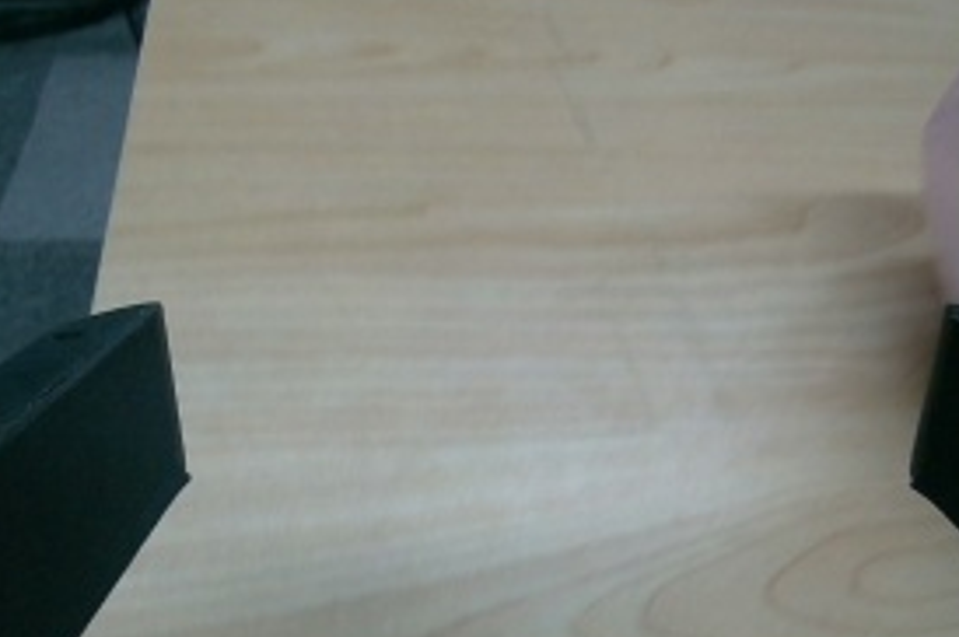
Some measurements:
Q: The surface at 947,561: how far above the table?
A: It's 0.0 centimeters up.
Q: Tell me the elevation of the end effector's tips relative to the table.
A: I'd estimate 6.5 centimeters.
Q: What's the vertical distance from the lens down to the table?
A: The camera is at 15.1 centimeters.
